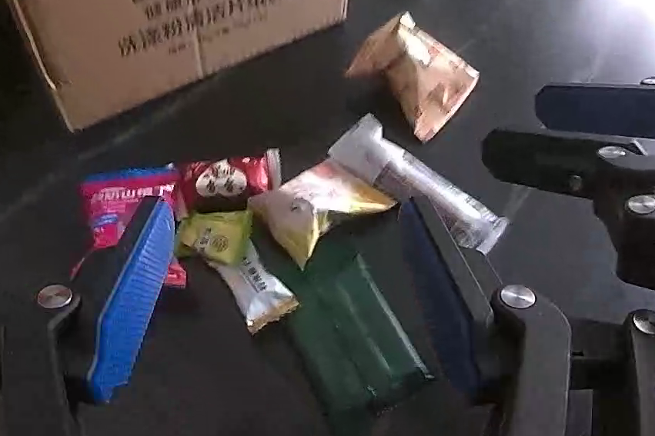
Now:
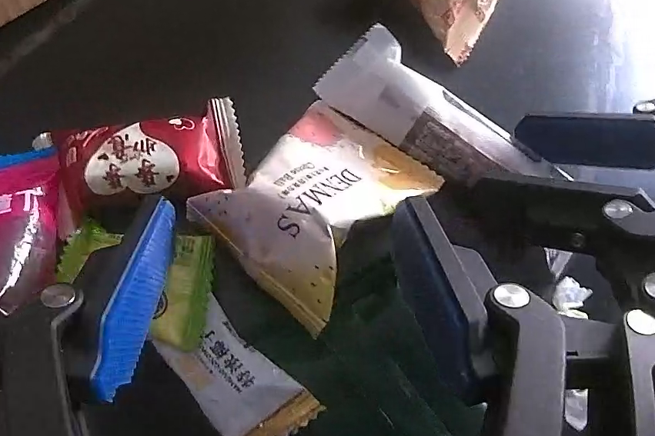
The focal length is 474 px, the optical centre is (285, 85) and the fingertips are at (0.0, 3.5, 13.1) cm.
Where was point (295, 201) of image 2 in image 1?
[299, 197]
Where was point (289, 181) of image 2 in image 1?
[299, 188]
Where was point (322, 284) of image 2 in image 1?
[307, 238]
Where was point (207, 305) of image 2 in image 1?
[247, 246]
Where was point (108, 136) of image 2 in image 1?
[209, 165]
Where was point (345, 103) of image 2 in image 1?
[344, 159]
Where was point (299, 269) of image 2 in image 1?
[296, 229]
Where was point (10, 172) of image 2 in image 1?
[150, 178]
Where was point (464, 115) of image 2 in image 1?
[412, 168]
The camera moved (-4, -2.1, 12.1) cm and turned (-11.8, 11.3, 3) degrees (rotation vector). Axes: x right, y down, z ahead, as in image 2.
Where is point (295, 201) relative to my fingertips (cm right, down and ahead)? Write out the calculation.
Match in image 1: (299, 197)
Lens distortion: small
With the camera's turn undone = (299, 197) rotated by (11.8, -11.3, -3) degrees = (209, 99)
Disparity in y = 99 − 201 = -102 px
Pixels from centre = 99 − 85 = 14 px
Depth = (focal length × move down − pixels from centre × move ahead) / disparity = (474 × (-2.1) − 14 × 12.1) / (-102) = (-995.4 − 169.4) / (-102) = -1164.8 / (-102) = 11.4 cm
Right of the camera = (x − centre x) × depth / focal length = (295 − 285) × 11.4 / 474 = 0.2 cm
Down from the camera = (y − centre y) × depth / focal length = (201 − 85) × 11.4 / 474 = 2.8 cm
From the fingertips = (right, down, depth) − fingertips = (0.2, 2.8, 11.4) − (0.0, 3.5, 13.1) = (0.2, -0.7, -1.7) cm
Between the fingers? maybe
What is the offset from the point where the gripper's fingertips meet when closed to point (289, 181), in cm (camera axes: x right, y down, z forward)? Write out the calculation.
Match in image 1: (299, 188)
Lens distortion: small
With the camera's turn undone = (299, 188) rotated by (11.8, -11.3, -3) degrees = (208, 91)
Disparity in y = 91 − 181 = -90 px
Pixels from centre = 91 − 85 = 6 px
Depth = (focal length × move down − pixels from centre × move ahead) / disparity = (474 × (-2.1) − 6 × 12.1) / (-90) = (-995.4 − 72.6) / (-90) = -1068 / (-90) = 11.9 cm
Right of the camera = (x − centre x) × depth / focal length = (289 − 285) × 11.9 / 474 = 0.1 cm
Down from the camera = (y − centre y) × depth / focal length = (181 − 85) × 11.9 / 474 = 2.4 cm
From the fingertips = (right, down, depth) − fingertips = (0.1, 2.4, 11.9) − (0.0, 3.5, 13.1) = (0.1, -1.1, -1.2) cm
Between the fingers? maybe
